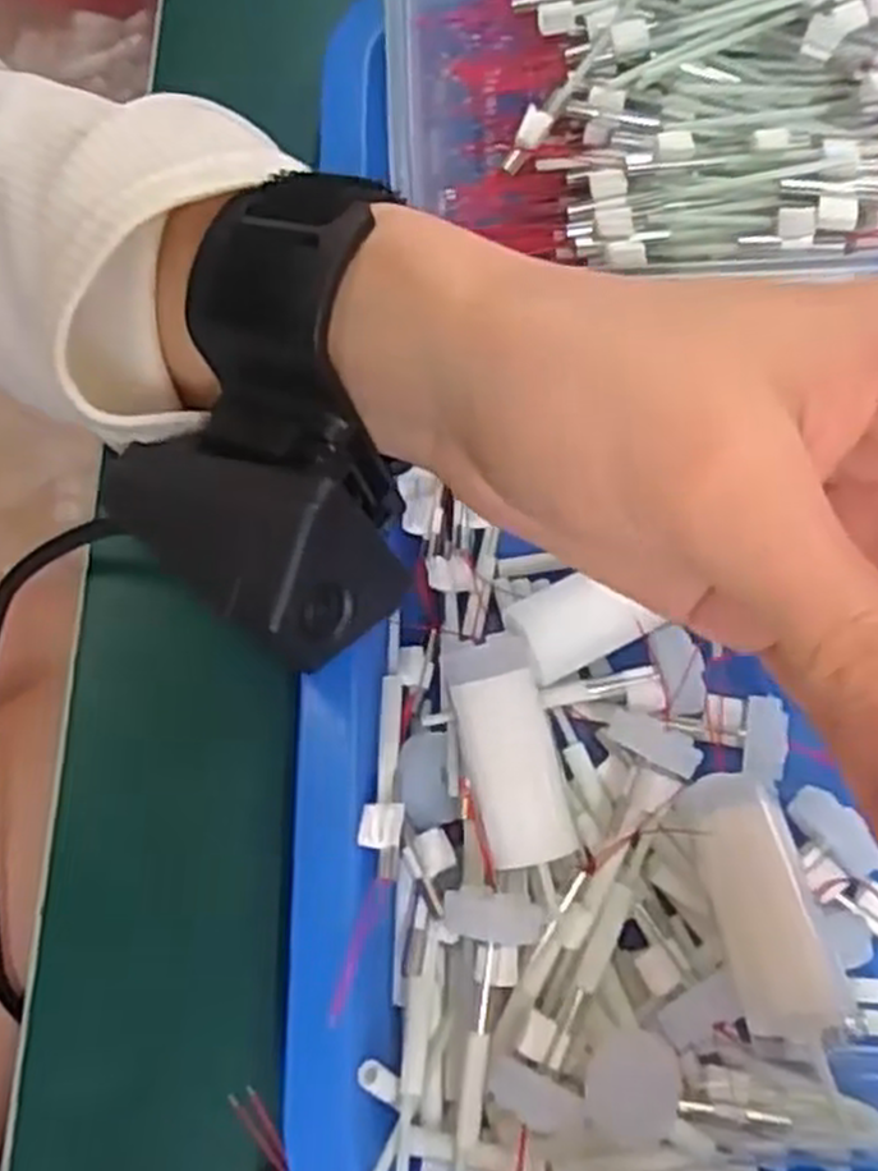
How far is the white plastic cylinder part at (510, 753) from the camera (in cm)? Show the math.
Endpoints: (479, 642), (536, 867)
Real size ≈ 5.2 cm
Apparent size = √((536 - 479)² + (867 - 642)²) = 232 px
Focal length ≈ 1010 px
Depth = focal length × real size / apparent size = 1010 × 5.2 / 232 = 22.6 cm
